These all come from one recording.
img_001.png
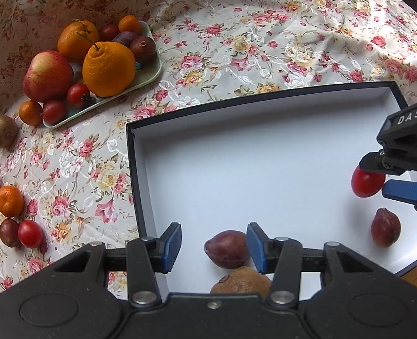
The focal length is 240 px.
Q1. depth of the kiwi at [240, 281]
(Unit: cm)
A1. 16.9

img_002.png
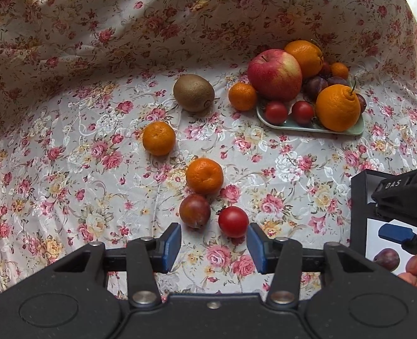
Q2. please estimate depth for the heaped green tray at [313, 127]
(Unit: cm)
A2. 32.5

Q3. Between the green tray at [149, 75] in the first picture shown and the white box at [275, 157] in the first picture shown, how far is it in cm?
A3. 18.9

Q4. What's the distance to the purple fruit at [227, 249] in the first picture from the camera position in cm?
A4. 18.6

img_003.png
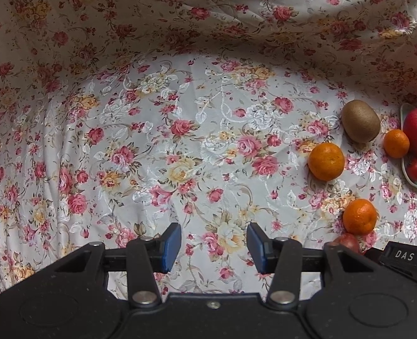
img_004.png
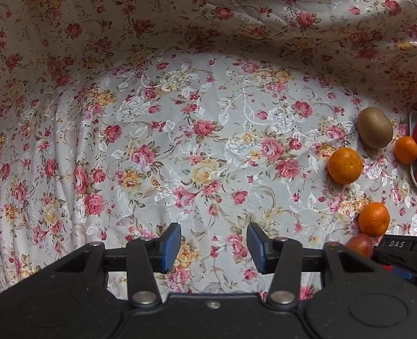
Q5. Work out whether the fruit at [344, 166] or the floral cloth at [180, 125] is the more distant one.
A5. floral cloth

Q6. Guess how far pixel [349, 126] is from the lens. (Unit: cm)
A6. 27.8

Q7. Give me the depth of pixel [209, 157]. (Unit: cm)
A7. 26.5

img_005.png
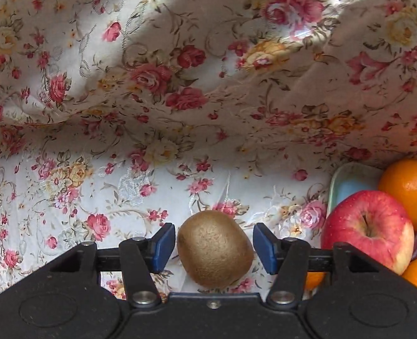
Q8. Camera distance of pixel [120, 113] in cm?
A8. 19.9

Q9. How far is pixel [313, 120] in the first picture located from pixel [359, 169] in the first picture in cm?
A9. 9.1

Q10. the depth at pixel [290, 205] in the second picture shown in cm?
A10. 28.2

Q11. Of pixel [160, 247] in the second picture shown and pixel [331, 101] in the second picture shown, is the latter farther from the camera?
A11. yes

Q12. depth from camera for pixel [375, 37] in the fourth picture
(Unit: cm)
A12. 22.2

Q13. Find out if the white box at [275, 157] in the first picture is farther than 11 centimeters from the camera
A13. yes

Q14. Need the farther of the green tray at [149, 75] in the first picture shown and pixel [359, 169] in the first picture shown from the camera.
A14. green tray at [149, 75] in the first picture shown

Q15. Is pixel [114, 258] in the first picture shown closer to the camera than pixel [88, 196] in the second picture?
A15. yes

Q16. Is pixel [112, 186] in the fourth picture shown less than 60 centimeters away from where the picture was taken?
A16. yes

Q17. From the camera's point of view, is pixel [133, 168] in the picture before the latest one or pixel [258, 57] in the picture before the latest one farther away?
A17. pixel [258, 57] in the picture before the latest one

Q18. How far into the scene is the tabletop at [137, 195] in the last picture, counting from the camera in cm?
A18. 20.0

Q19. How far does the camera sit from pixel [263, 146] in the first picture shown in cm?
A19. 24.0

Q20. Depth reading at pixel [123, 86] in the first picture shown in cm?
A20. 26.1

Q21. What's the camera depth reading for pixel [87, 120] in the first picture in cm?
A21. 27.3

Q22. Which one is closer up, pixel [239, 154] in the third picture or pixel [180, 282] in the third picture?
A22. pixel [180, 282] in the third picture

